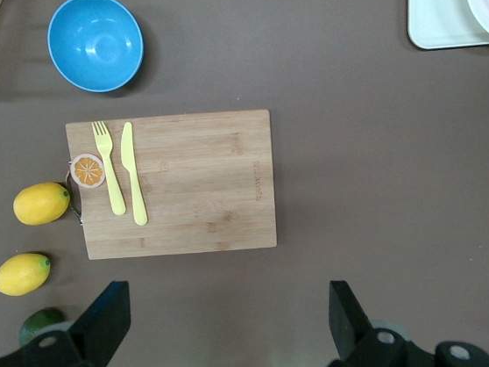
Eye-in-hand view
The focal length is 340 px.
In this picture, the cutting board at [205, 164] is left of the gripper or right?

left

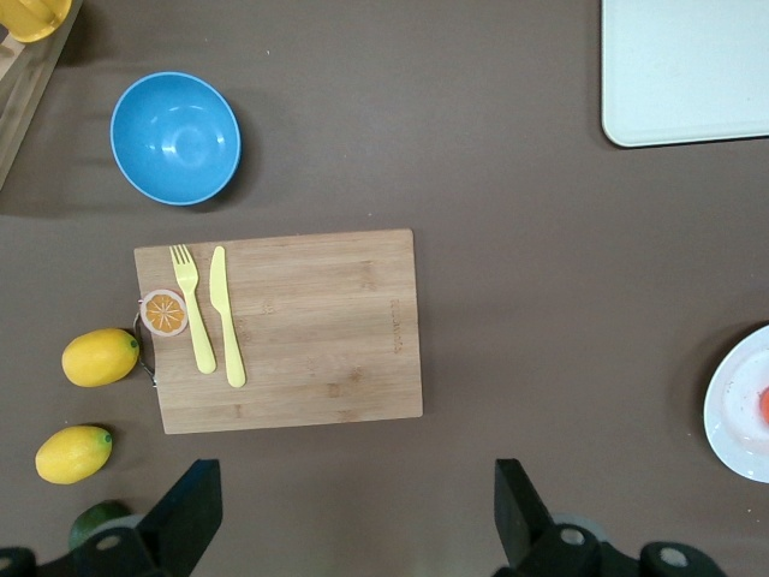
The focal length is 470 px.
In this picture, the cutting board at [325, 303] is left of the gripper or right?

left

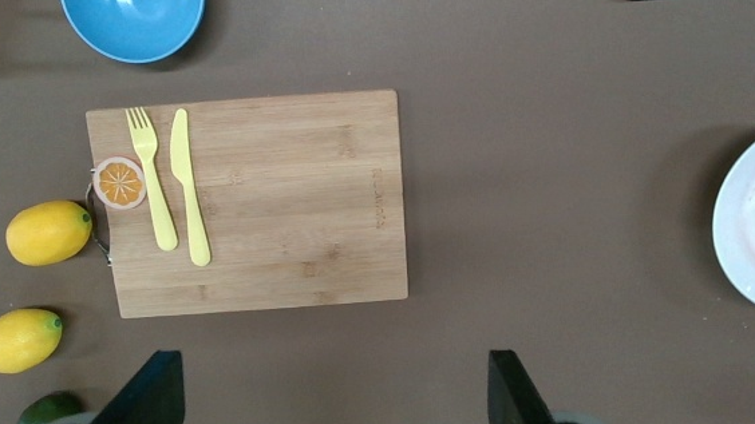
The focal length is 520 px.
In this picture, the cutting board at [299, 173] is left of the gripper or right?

left

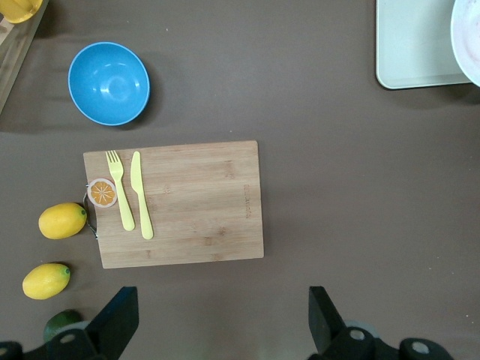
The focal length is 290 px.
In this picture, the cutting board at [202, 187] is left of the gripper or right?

left

